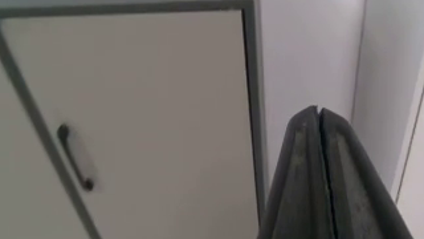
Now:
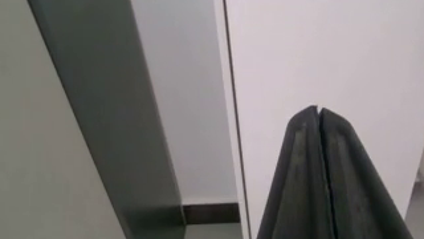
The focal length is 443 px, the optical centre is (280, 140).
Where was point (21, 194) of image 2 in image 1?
[177, 226]
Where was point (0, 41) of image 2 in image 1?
[208, 90]
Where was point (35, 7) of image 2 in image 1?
[252, 60]
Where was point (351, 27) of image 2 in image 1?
out of view
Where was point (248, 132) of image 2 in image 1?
[412, 169]
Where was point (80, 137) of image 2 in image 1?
[253, 175]
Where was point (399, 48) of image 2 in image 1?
out of view
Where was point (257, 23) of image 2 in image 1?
out of view
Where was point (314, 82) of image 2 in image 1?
out of view
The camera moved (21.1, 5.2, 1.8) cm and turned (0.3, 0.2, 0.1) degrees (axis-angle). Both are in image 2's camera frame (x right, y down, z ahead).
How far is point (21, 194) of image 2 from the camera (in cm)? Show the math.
Same point in image 1: (177, 226)
Lens distortion: small
With the camera's turn undone = (177, 226) rotated by (-0.3, -0.2, -0.1) degrees = (175, 229)
Disparity in x = 175 − 21 = 154 px
Pixels from centre = 175 − 280 = -105 px
Depth = (focal length × move right − pixels from centre × move ahead) ÷ disparity = (443 × 21.1 − (-105) × 1.8) ÷ 154 = (9347.3 − (-189)) ÷ 154 = 9536.3 ÷ 154 = 61.9 cm
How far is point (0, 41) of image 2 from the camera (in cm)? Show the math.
Same point in image 1: (208, 90)
Lens distortion: small
With the camera's turn undone = (208, 90) rotated by (-0.3, -0.2, -0.1) degrees = (206, 92)
Disparity in x = 206 − 0 = 206 px
Pixels from centre = 206 − 280 = -74 px
Depth = (focal length × move right − pixels from centre × move ahead) ÷ disparity = (443 × 21.1 − (-74) × 1.8) ÷ 206 = (9347.3 − (-133.2)) ÷ 206 = 9480.5 ÷ 206 = 46.0 cm
